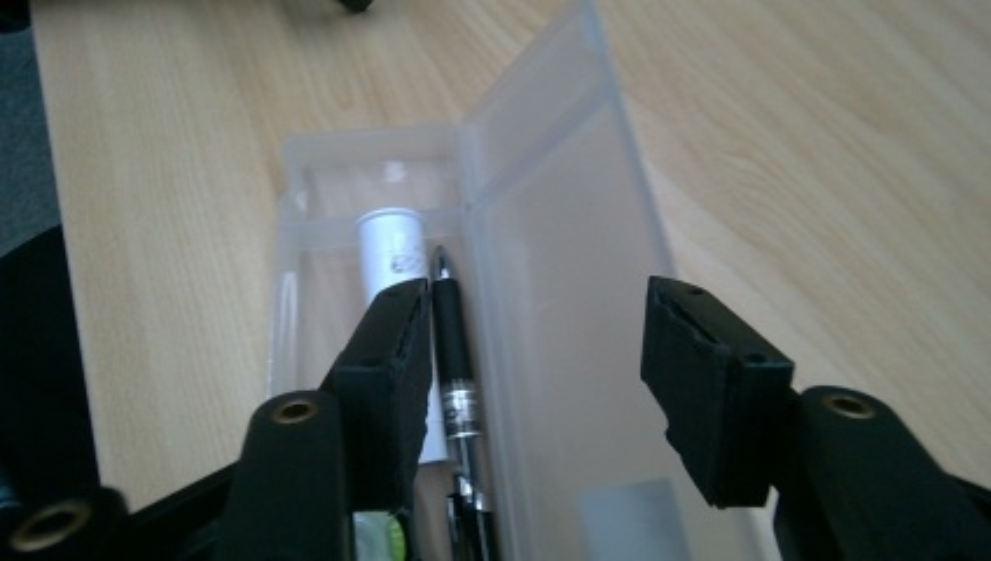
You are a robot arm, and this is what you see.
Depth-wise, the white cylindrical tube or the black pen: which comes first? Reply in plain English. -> Between the black pen and the white cylindrical tube, the nearer to the camera turns out to be the black pen.
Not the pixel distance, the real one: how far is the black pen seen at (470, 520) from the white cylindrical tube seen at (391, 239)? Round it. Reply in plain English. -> From the black pen seen at (470, 520) to the white cylindrical tube seen at (391, 239) it is 10 cm.
